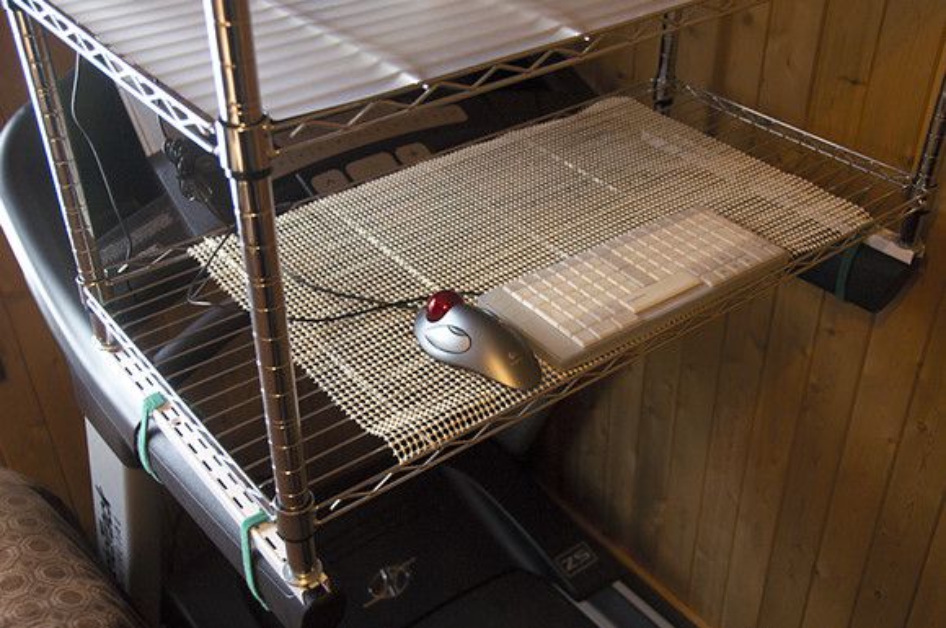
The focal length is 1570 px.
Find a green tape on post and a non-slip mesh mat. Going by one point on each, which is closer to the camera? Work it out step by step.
Green tape on post: at (248, 553), depth ≈ 139.4 cm
Non-slip mesh mat: at (499, 245), depth ≈ 166.0 cm
Comparison: 139.4 < 166.0
Closer to the camera: green tape on post
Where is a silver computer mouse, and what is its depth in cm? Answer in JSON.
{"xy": [475, 341], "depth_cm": 146.0}
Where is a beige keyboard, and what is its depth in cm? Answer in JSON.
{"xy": [630, 284], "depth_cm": 156.2}
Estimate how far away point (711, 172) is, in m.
1.778
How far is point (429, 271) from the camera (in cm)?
162.5
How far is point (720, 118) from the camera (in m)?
1.942
